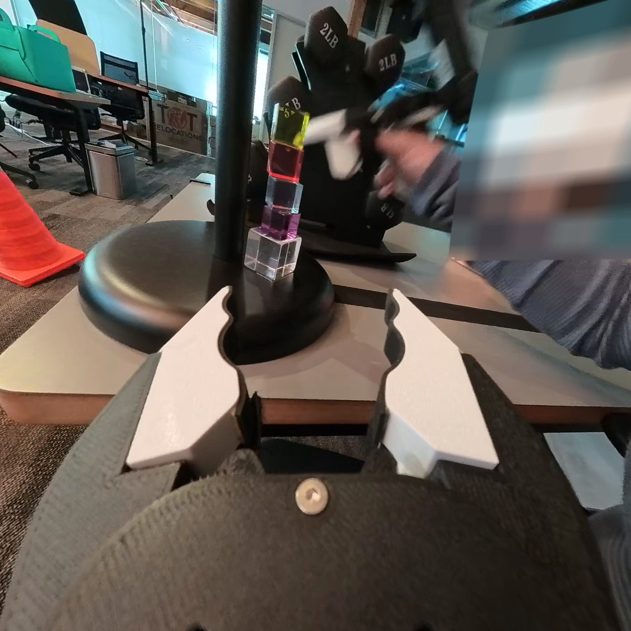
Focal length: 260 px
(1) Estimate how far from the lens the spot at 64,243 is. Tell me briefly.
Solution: From where the picture was taken, the spot at 64,243 is about 61.2in away.
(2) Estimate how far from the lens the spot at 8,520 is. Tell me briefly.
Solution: From where the picture was taken, the spot at 8,520 is about 23.0in away.
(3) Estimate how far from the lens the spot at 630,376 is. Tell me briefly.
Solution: From where the picture was taken, the spot at 630,376 is about 14.6in away.
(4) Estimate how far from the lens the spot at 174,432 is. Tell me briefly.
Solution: From where the picture was taken, the spot at 174,432 is about 2.6in away.
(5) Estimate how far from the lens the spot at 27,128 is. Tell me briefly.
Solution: From where the picture was taken, the spot at 27,128 is about 131.7in away.
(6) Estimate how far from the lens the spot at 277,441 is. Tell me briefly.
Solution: From where the picture was taken, the spot at 277,441 is about 10.2in away.
